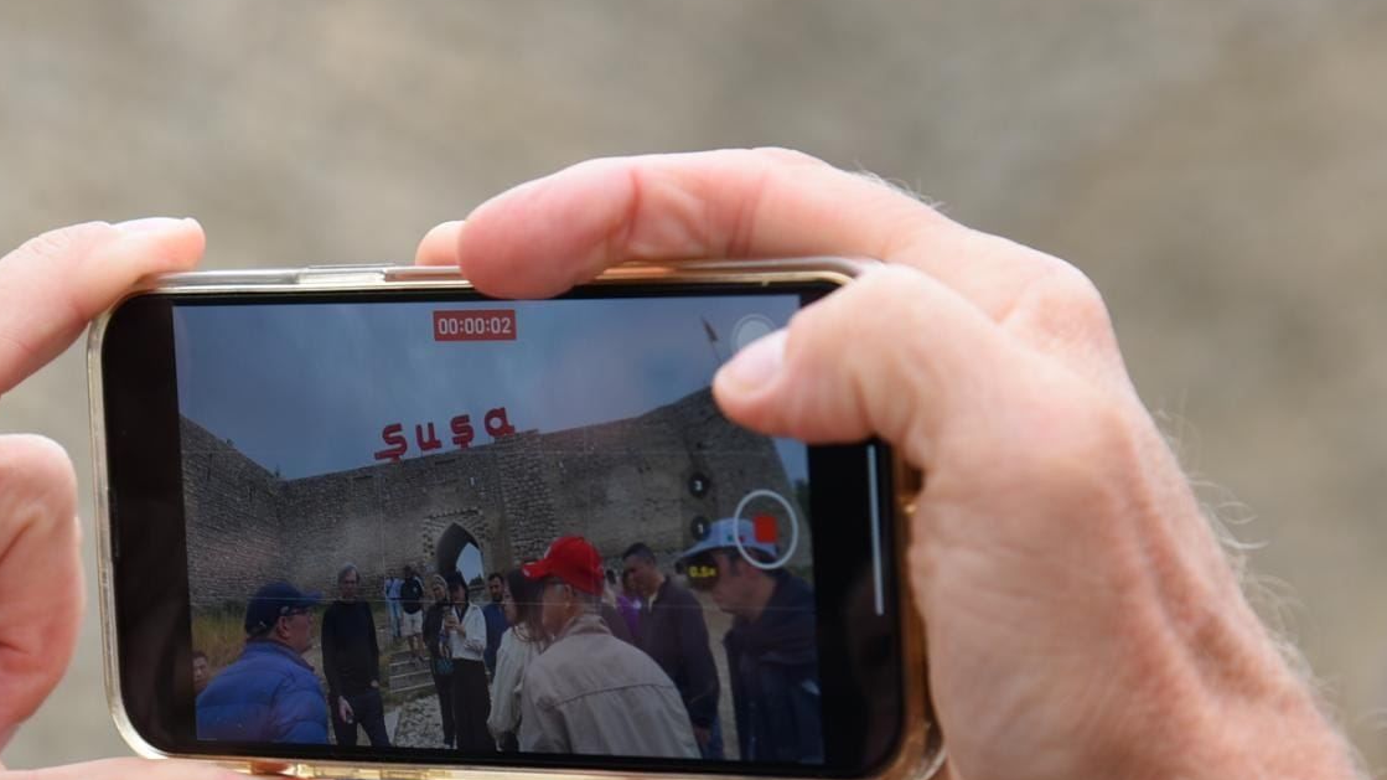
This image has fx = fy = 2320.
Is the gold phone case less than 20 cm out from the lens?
No
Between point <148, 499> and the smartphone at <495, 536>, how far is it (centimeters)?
5.9 cm
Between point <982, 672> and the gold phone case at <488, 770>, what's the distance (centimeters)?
8.3 cm
